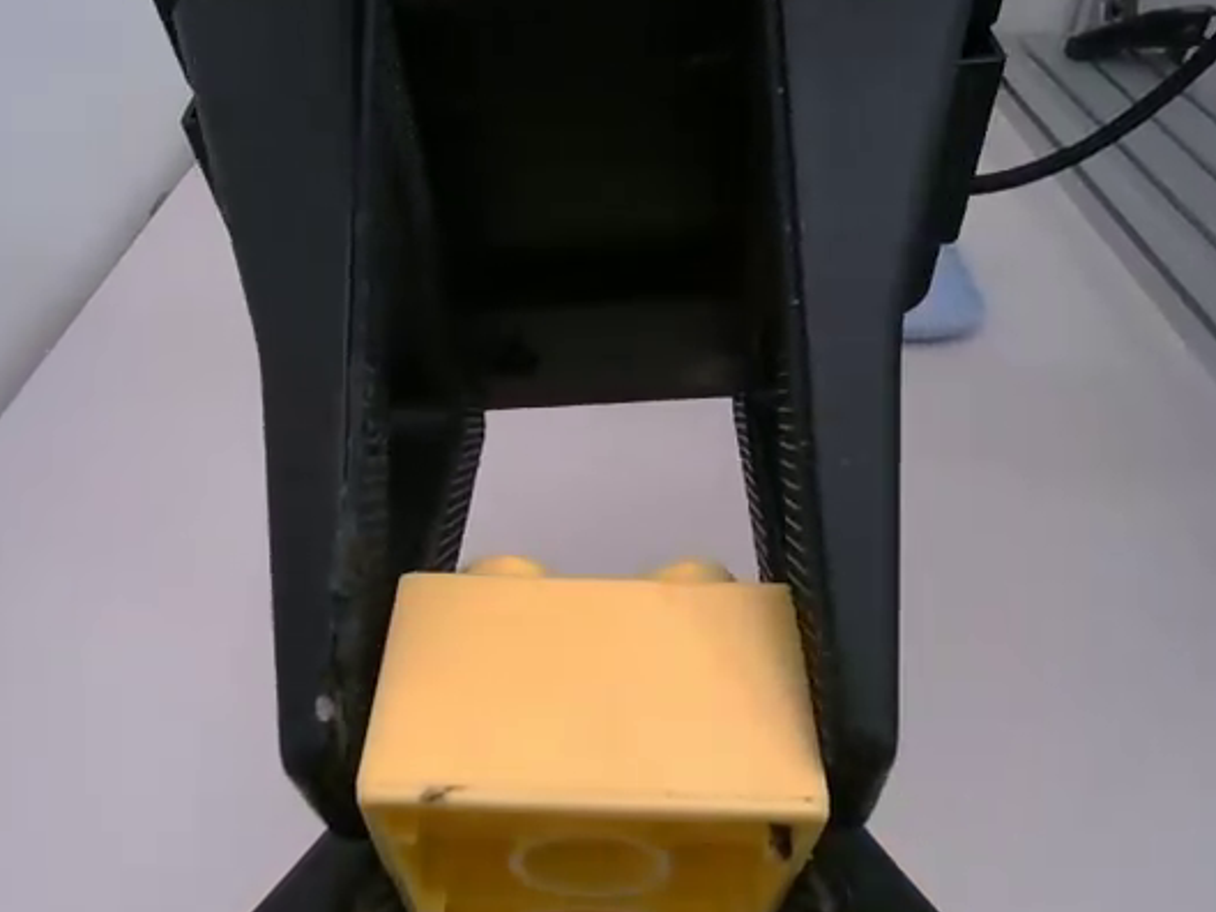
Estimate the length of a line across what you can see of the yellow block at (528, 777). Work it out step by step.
Actual span: about 3.2 cm
Endpoints: (360, 773), (825, 786)
Span in the image = sqrt((825 - 360)^2 + (786 - 773)^2) = 465 px
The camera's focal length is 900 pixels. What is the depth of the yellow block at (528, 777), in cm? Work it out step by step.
Depth = focal length * actual span / span in the image = 900 * 3.2 / 465 = 6.2 cm
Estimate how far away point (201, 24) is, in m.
0.084
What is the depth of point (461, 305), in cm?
12.5
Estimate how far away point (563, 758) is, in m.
0.061
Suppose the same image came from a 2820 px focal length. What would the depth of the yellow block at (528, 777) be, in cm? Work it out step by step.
Depth = focal length * actual span / span in the image = 2820 * 3.2 / 465 = 19.4 cm
